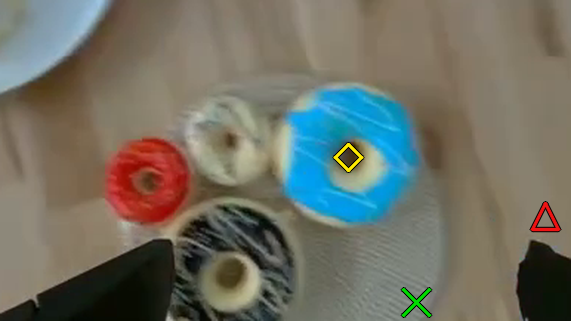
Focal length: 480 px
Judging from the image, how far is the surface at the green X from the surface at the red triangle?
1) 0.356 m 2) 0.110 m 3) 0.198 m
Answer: 2) 0.110 m
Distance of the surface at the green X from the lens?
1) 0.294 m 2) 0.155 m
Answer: 1) 0.294 m
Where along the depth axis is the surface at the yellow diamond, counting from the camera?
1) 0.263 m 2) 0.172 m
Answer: 1) 0.263 m
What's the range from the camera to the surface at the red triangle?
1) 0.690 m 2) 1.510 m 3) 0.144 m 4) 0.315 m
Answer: 4) 0.315 m
